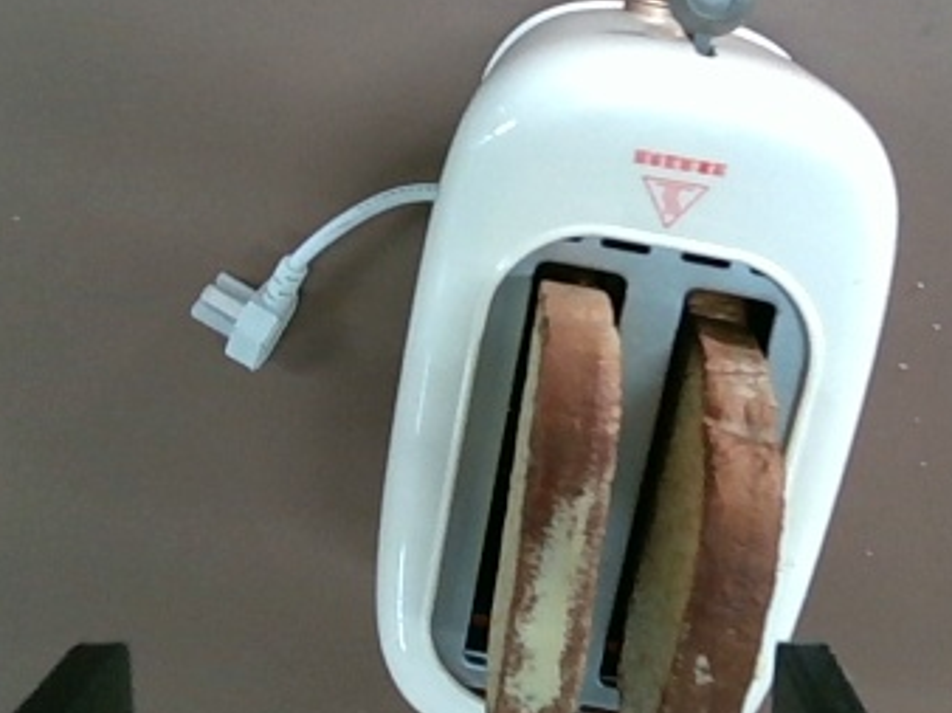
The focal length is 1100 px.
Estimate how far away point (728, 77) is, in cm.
28.3
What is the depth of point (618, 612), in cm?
32.2
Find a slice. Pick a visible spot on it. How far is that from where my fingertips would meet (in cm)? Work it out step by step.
Where the fingertips would meet: pixel (456, 661), depth ≈ 16.4 cm
Slice: pixel (567, 421), depth ≈ 22.6 cm
Forward = object depth - fingertip depth = 22.6 - 16.4 = 6.2 cm
Right of the fingertips ≈ 1.9 cm
Down from the fingertips ≈ -2.7 cm
Straight-line distance = √(forward² + right² + down²) = √(6.2² + 1.9² + (-2.7)²) = 7.0 cm
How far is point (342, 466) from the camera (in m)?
0.489
